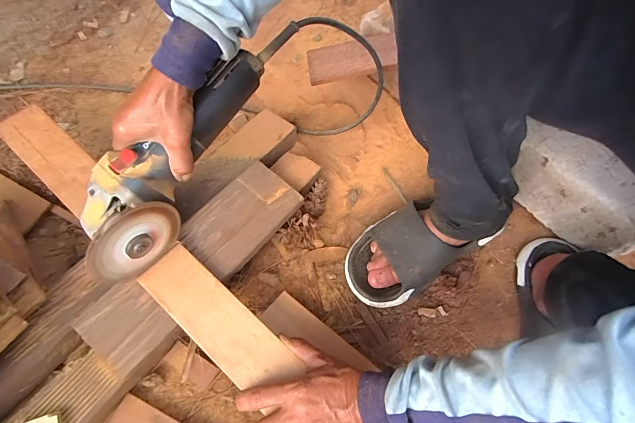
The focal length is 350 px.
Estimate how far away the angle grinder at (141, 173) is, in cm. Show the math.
Endpoints: (295, 22), (98, 278)
True span ≈ 35.9 cm
Span in the image = √((295 - 98)² + (278 - 22)²) = 323 px
Depth = focal length · true span / span in the image = 350 · 35.9 / 323 = 38.9 cm
